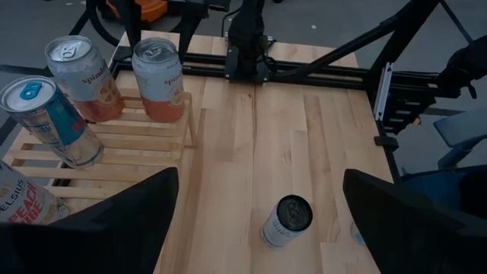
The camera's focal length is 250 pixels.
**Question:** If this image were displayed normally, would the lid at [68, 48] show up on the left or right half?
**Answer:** left

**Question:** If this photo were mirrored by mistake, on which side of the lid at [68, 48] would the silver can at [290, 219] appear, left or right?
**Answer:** left

